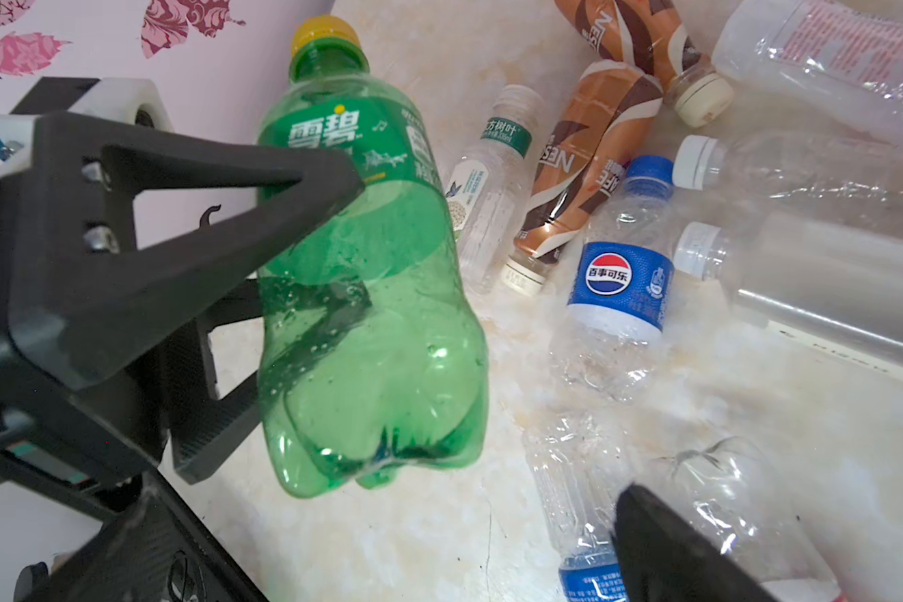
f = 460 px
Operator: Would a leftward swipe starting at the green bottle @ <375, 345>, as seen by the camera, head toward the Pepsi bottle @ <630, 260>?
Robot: No
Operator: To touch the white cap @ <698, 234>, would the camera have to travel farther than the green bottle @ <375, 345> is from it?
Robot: Yes
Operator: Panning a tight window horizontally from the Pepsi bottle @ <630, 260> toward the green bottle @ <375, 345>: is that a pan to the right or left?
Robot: Left
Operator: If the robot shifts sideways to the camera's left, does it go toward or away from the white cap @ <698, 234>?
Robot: Away from
